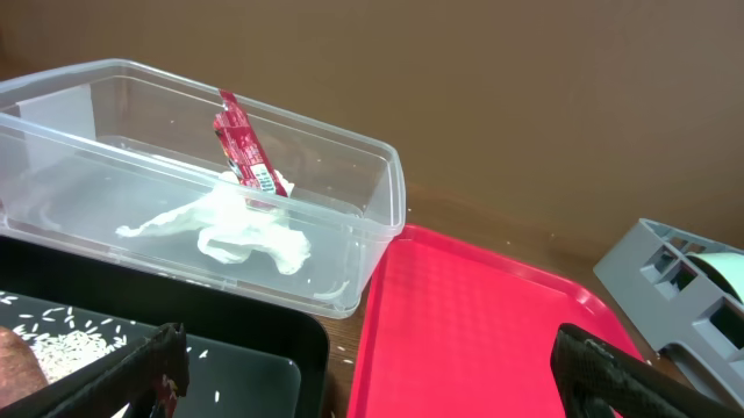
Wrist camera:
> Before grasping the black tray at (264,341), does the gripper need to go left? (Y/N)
Y.
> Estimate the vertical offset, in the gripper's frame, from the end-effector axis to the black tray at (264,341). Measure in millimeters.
You'd move 134 millimeters down.
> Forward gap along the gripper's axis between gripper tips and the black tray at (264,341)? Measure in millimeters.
133 millimeters along the approach axis.
